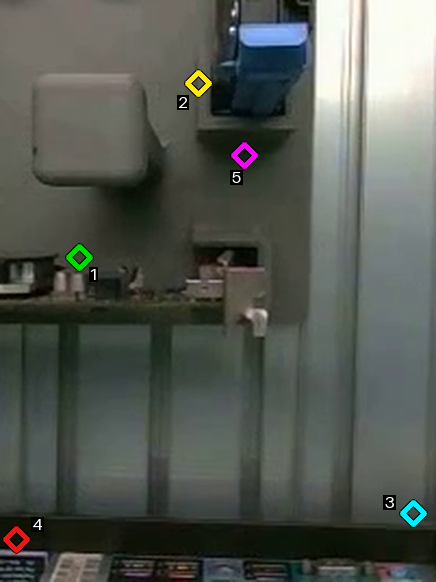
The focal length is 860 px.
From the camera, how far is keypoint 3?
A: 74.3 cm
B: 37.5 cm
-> B
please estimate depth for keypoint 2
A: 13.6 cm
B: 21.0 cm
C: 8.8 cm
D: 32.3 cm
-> D
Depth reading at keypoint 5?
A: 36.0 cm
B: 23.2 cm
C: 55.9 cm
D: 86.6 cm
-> A
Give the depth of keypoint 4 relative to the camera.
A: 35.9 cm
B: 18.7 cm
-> A
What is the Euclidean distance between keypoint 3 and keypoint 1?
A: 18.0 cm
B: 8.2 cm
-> A
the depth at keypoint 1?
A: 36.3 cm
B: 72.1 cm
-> A
